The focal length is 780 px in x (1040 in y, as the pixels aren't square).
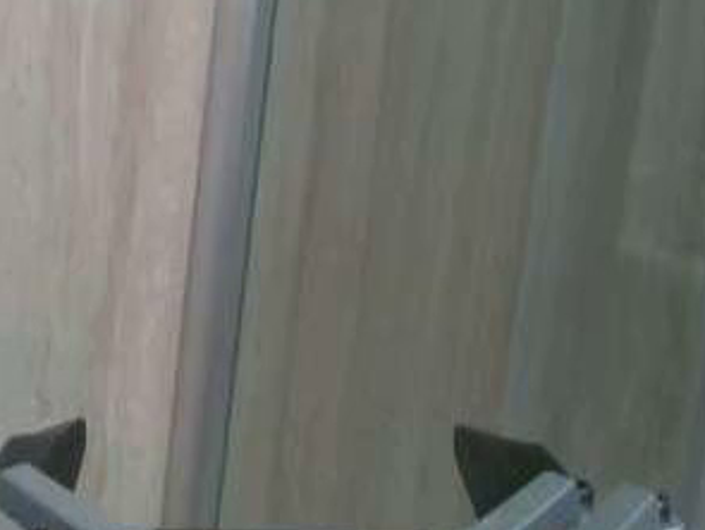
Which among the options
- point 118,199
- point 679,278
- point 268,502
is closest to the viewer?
point 679,278

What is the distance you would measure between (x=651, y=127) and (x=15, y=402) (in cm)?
44.0

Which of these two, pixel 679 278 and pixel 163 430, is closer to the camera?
pixel 679 278

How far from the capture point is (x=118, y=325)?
59.6cm

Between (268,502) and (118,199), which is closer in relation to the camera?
(118,199)

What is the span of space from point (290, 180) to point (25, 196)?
0.214 metres

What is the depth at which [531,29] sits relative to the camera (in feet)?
1.760

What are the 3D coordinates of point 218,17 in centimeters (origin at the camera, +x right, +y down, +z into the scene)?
(-10.9, -15.1, 62.1)

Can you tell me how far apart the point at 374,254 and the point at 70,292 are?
0.744 ft

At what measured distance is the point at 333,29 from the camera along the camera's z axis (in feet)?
1.991

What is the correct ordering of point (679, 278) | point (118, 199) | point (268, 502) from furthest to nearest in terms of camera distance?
point (268, 502)
point (118, 199)
point (679, 278)

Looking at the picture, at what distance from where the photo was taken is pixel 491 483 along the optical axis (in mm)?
168

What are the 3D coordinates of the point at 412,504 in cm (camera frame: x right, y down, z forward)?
(4.1, 13.1, 59.2)

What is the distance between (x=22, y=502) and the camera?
13.7cm

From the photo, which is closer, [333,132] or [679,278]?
[679,278]

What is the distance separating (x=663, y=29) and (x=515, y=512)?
0.411m

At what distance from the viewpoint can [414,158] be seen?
0.579 m

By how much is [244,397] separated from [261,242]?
0.100 m

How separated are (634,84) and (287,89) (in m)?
0.255

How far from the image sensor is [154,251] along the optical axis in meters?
0.613

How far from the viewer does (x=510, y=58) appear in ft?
1.786

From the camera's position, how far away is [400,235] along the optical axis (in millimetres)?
588

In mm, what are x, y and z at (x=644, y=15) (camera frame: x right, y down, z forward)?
(177, -116, 503)
